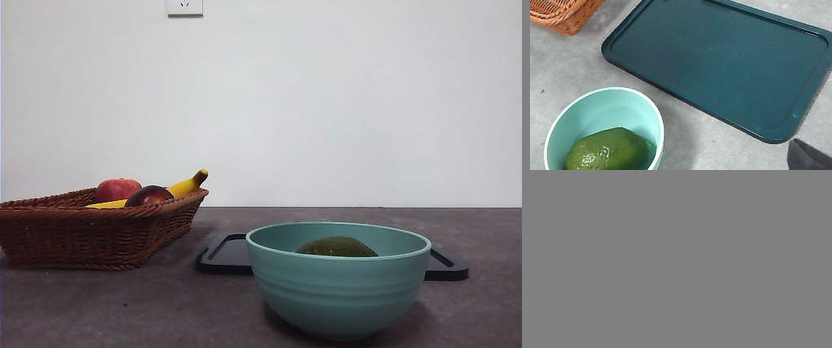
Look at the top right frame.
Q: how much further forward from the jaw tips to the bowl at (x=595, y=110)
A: 25.0 cm
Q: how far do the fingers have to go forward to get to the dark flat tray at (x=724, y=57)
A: 31.4 cm
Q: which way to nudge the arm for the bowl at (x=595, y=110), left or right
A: left
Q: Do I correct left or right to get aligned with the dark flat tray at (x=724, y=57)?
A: right
